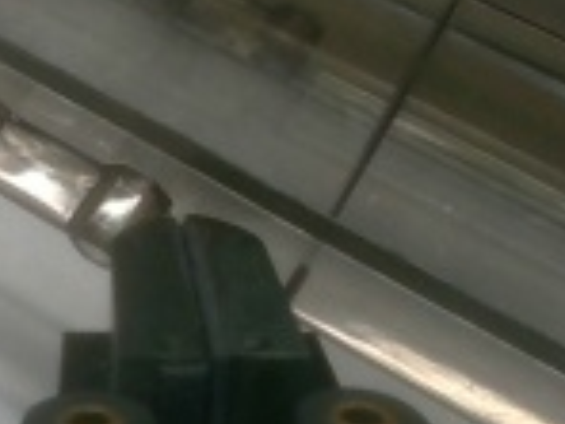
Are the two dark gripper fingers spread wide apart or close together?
Close together

Do you think pixel (292, 162) or pixel (555, 17) is closer to the camera?
pixel (292, 162)

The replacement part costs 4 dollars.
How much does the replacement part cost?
4 dollars

does the point at pixel (479, 17) exceed 5.1 in in distance from the camera
Return a boolean.
true

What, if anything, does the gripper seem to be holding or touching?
It seems to be at the end of a shiny metal bar, though the blur makes it hard to tell whether it is gripping it.

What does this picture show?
A blurry close-up shows a dark two-fingered gripper near a shiny metal bar and a smooth grey surface with a metallic edge and a dark seam.

